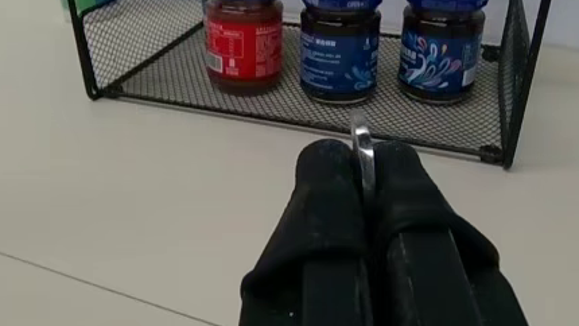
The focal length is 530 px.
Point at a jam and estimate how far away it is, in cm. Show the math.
Pixel: (445, 16)
Opposite edges: (401, 35), (479, 42)
Apparent size = sqrt((479 - 401)^2 + (42 - 35)^2) = 78 px
Physical size ≈ 5.2 cm
Depth = focal length * physical size / apparent size = 530 * 5.2 / 78 = 35.3 cm
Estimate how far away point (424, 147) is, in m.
0.332
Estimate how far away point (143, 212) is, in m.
0.278
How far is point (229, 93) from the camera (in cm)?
39.0
